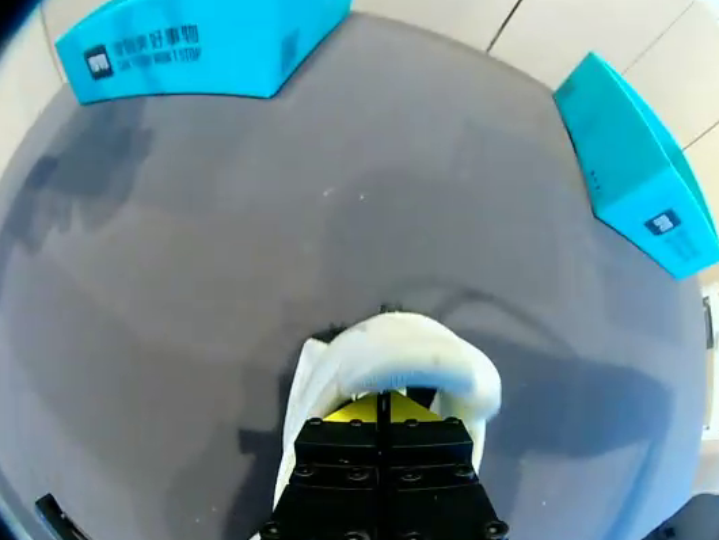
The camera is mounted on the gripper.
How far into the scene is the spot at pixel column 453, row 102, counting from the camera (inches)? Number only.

11.4

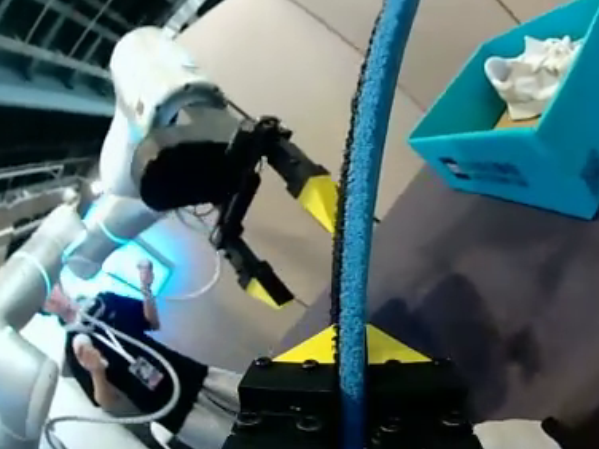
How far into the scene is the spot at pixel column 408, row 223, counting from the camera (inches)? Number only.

27.9

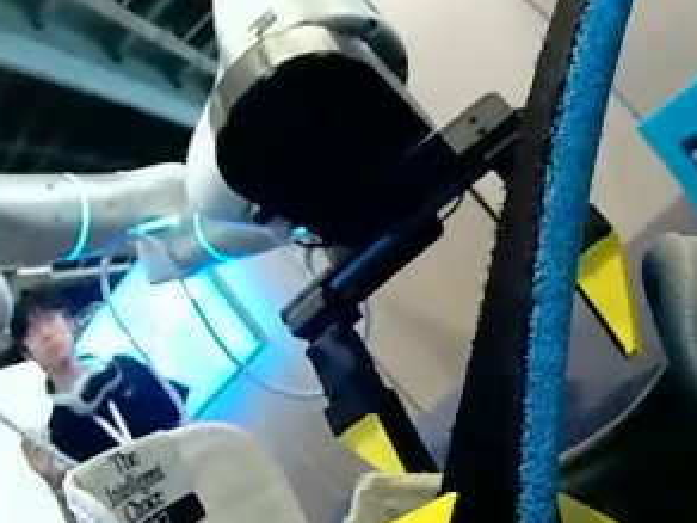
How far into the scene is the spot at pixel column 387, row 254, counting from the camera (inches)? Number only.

8.3

